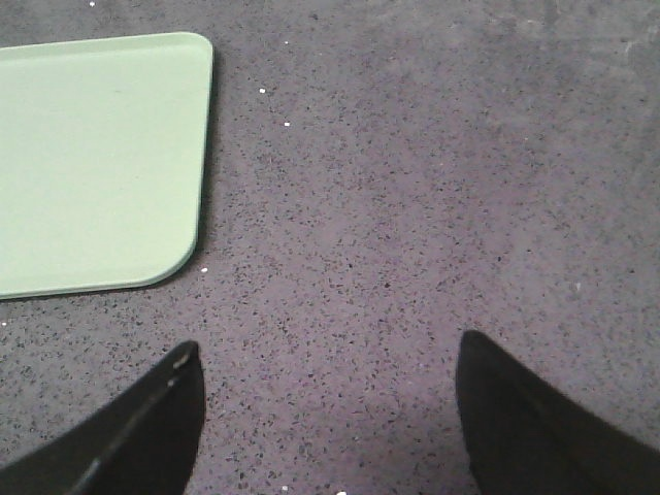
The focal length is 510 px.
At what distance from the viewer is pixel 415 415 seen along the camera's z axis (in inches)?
10.60

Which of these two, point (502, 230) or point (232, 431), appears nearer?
point (232, 431)

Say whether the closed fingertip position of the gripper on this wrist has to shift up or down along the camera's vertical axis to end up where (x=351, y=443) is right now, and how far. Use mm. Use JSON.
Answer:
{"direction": "down", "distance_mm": 75}

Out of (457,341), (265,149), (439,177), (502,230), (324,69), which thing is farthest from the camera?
(324,69)

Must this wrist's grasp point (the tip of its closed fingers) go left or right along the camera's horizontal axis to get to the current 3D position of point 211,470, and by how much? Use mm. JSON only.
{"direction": "left", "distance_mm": 61}

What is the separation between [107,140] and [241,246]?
156 mm

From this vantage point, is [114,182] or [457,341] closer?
[457,341]

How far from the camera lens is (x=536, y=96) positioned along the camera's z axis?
0.409 metres

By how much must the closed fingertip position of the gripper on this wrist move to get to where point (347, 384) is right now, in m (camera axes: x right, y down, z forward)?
(0.008, 0.050, 0.164)

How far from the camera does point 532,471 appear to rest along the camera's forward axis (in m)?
0.078

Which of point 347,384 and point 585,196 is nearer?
point 347,384

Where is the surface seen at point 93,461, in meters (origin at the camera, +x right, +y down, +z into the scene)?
(-0.031, 0.030, 0.069)

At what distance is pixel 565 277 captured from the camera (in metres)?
0.312

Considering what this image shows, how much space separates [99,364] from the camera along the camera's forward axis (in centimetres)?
29.6

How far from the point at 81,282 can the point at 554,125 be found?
352 mm

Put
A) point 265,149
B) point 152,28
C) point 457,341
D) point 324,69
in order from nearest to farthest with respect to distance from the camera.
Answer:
point 457,341 < point 265,149 < point 324,69 < point 152,28

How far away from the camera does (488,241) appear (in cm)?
33.0

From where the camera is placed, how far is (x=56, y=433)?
274mm

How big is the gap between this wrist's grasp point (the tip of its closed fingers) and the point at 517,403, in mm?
44

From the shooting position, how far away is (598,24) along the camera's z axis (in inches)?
18.09

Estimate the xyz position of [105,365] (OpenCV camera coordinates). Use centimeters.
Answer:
(-12.8, 7.5, 29.5)

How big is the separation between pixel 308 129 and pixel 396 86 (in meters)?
0.087

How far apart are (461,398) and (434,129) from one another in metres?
0.310

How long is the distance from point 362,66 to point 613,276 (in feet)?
0.855

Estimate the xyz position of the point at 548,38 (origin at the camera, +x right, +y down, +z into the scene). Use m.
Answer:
(0.195, -0.173, 0.452)

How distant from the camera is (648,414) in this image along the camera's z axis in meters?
0.263

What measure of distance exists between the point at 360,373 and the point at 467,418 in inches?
7.09
